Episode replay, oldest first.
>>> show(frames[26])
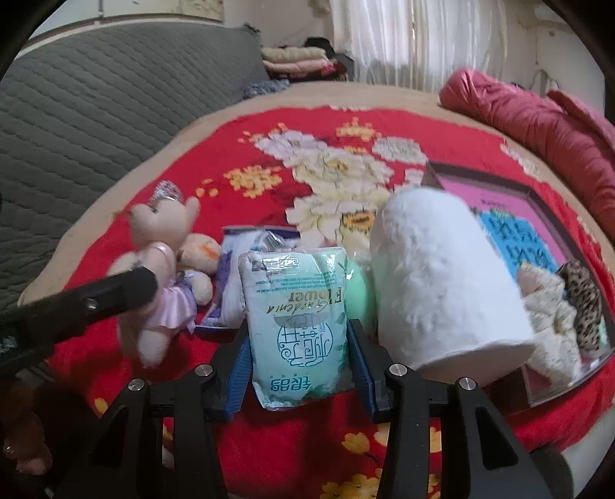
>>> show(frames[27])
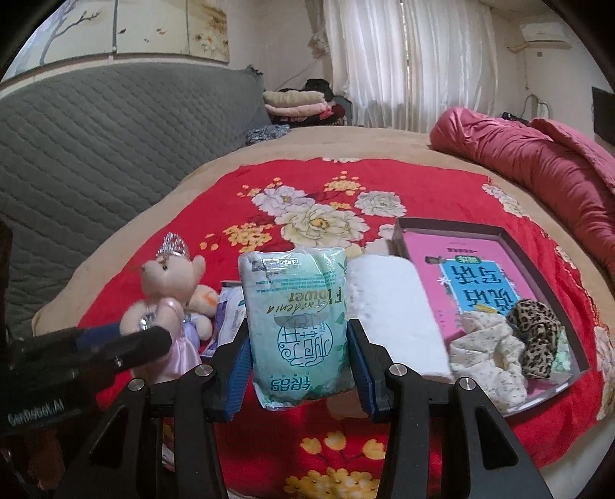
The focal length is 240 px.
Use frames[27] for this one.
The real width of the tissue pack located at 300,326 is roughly 4.4 centimetres.
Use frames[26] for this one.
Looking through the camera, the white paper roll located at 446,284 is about 9.3 centimetres away.
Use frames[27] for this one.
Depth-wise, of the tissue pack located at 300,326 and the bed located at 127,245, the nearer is the tissue pack.
